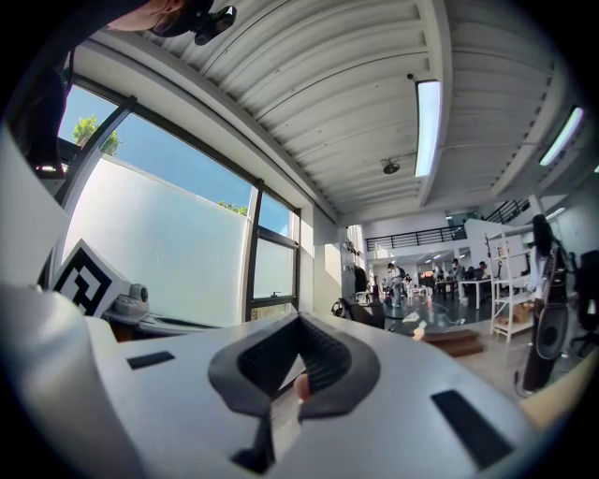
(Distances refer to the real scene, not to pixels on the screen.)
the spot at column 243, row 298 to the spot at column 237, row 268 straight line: 0.32 metres.
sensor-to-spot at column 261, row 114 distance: 1.10 metres.
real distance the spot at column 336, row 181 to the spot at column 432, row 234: 3.61 metres.
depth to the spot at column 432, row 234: 3.28 metres.
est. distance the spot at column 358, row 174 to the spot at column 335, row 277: 1.55 metres.
